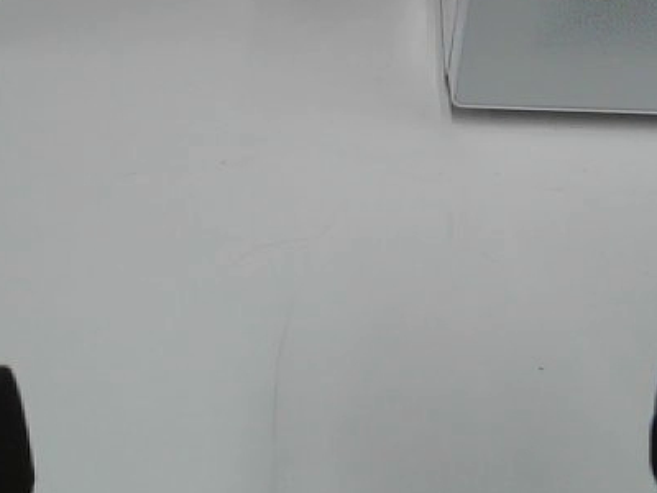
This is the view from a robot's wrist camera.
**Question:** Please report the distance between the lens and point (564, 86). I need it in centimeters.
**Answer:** 51 cm

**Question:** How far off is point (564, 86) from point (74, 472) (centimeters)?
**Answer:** 36 cm

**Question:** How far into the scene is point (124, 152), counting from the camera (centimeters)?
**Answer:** 53 cm

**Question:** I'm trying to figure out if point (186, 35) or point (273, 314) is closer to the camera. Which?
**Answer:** point (273, 314)

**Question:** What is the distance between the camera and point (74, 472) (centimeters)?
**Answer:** 39 cm

